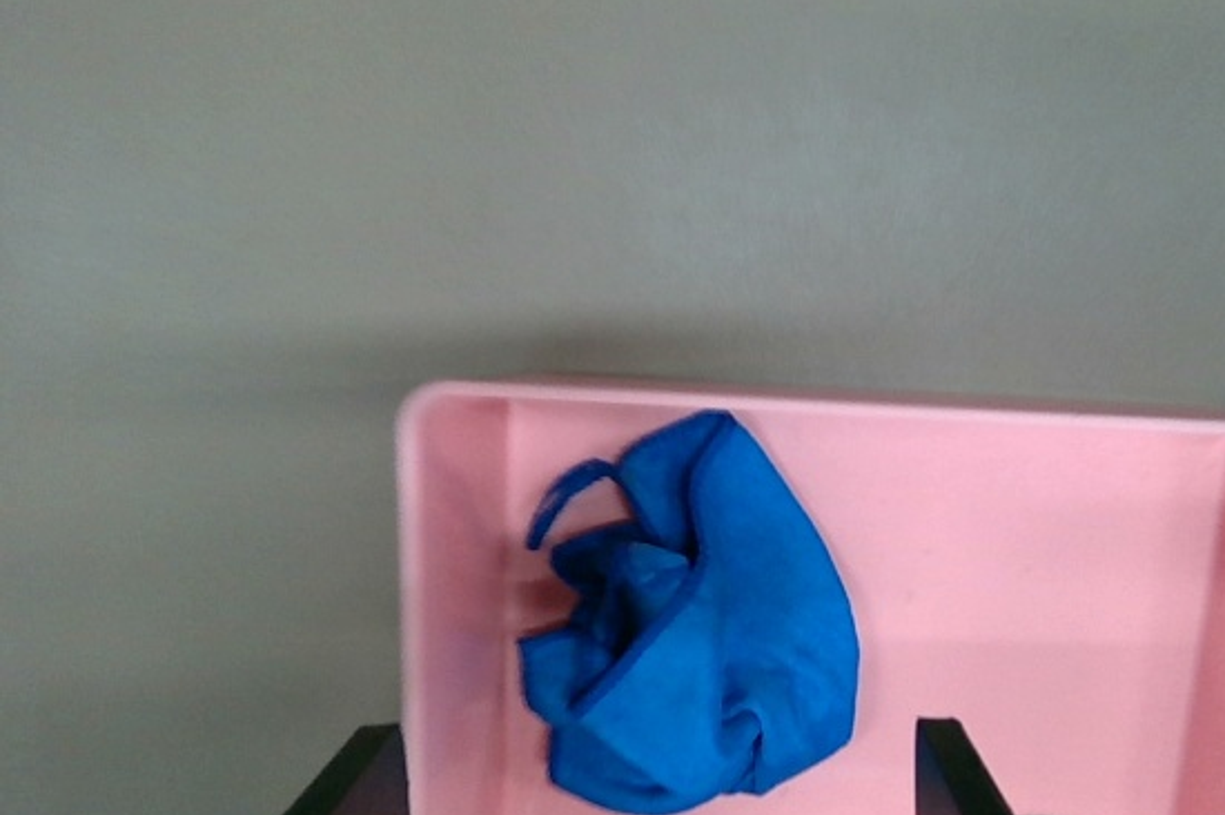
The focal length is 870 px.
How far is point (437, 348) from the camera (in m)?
0.339
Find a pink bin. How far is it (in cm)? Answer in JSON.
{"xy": [1161, 613], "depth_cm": 36.7}
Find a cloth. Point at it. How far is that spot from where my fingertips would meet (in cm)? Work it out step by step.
Where the fingertips would meet: pixel (661, 735), depth ≈ 16.4 cm
Cloth: pixel (696, 680), depth ≈ 31.7 cm
Forward = object depth - fingertip depth = 31.7 - 16.4 = 15.3 cm
Right of the fingertips ≈ 0.3 cm
Down from the fingertips ≈ 3.5 cm
Straight-line distance = √(forward² + right² + down²) = √(15.3² + 0.3² + 3.5²) = 15.7 cm
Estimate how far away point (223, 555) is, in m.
0.351
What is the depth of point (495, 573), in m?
0.339
